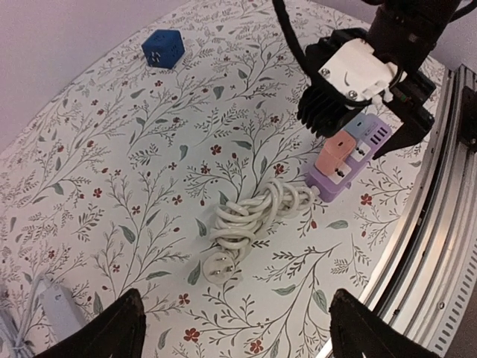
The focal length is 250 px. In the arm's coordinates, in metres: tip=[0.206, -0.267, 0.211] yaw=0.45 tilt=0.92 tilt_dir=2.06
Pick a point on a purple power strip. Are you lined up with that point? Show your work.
Purple power strip: at (370, 137)
Where the gripper would land if lowered straight down: (247, 302)
Gap right in the image ≈ 0.181 m
Gap up in the image ≈ 0.206 m
Image right, in the arm's axes = (cos(yaw), sin(yaw)) = (cos(0.45), sin(0.45)) = (0.900, 0.435)
Image up, in the arm's axes = (-sin(yaw), cos(yaw)) = (-0.435, 0.900)
Move = gap right × image right + gap up × image up = 0.181 × (0.900, 0.435) + 0.206 × (-0.435, 0.900) = (0.073, 0.264) m
Goal = tip + move = (0.206, -0.267) + (0.073, 0.264) = (0.279, -0.003) m
Distance to move = √(0.073² + 0.264²) = 0.274 m
Lined up (within 0.02 m)? 0.274 ≥ 0.02, so no
